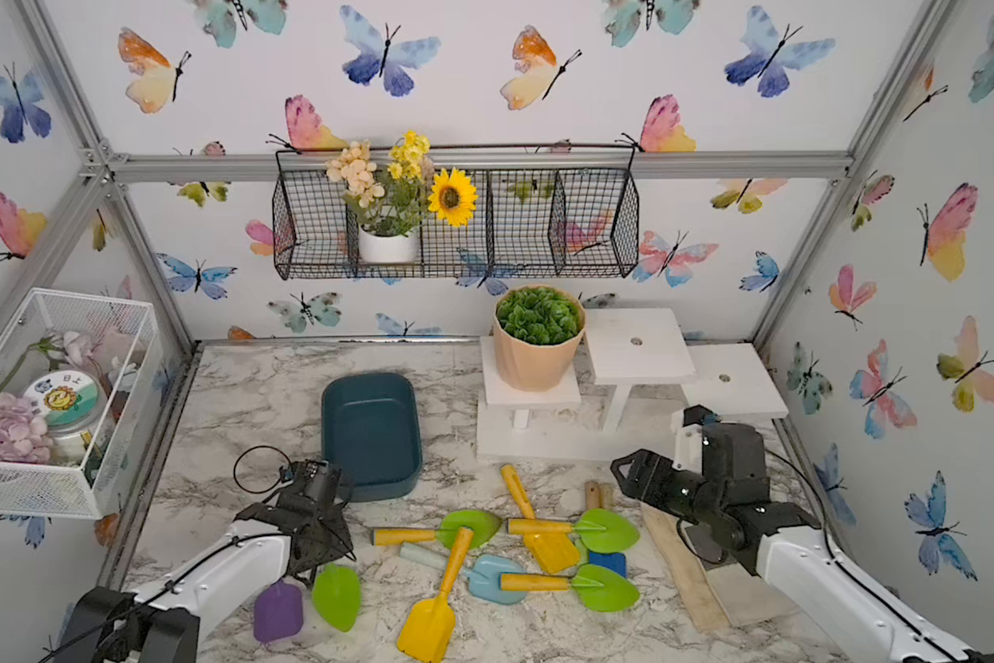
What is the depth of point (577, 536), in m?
0.95
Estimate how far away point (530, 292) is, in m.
0.89
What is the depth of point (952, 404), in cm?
78.6
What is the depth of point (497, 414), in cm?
108.8
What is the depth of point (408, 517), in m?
0.99
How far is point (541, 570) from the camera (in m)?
0.92
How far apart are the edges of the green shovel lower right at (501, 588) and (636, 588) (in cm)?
20.9
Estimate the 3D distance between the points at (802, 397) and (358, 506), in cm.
84.8
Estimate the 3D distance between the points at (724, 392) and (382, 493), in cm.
57.7
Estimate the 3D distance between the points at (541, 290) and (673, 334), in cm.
22.3
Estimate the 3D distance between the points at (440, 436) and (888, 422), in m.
0.70
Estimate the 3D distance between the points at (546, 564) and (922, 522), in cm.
52.5
